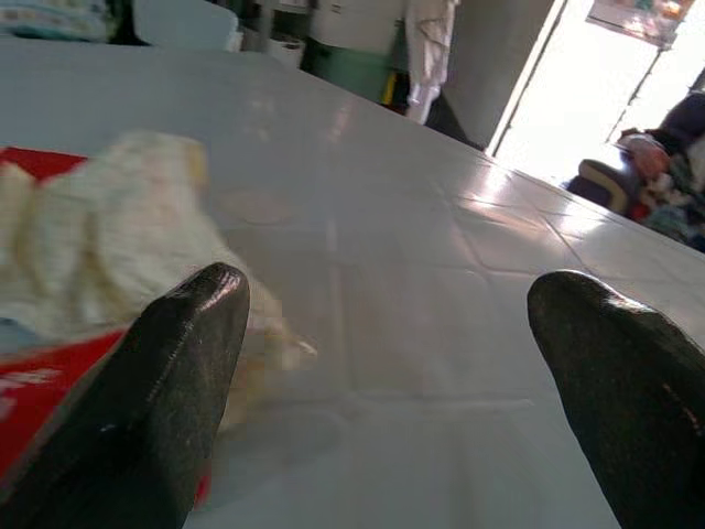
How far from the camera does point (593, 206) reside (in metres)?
0.52

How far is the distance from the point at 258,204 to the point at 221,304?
9.10 inches

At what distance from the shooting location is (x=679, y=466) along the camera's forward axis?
0.06 meters

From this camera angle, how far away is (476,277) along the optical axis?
1.009 ft

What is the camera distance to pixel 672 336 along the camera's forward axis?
7.0 cm

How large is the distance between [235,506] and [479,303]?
0.19 meters

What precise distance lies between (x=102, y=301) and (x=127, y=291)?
10mm

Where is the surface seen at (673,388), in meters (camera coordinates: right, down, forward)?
(0.045, 0.018, 0.062)

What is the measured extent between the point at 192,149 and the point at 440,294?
0.17m

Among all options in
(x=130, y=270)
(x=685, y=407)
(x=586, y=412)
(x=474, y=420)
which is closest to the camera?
(x=685, y=407)

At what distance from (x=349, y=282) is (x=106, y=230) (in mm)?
134

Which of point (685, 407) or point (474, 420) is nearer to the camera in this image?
point (685, 407)

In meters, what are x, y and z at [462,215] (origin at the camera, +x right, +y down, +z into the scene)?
(0.096, -0.036, 0.390)

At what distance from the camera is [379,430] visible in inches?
7.18

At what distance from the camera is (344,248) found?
291 mm

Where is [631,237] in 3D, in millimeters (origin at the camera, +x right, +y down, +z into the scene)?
(292, -20, 466)

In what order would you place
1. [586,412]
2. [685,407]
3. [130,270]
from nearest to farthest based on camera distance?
[685,407] < [586,412] < [130,270]

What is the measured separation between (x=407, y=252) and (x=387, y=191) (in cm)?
9.7

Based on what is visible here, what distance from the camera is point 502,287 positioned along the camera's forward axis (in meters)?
0.31

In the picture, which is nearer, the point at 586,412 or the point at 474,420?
the point at 586,412

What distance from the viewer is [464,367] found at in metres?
0.23

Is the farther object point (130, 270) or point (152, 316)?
point (130, 270)

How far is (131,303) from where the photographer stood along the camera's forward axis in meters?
0.16
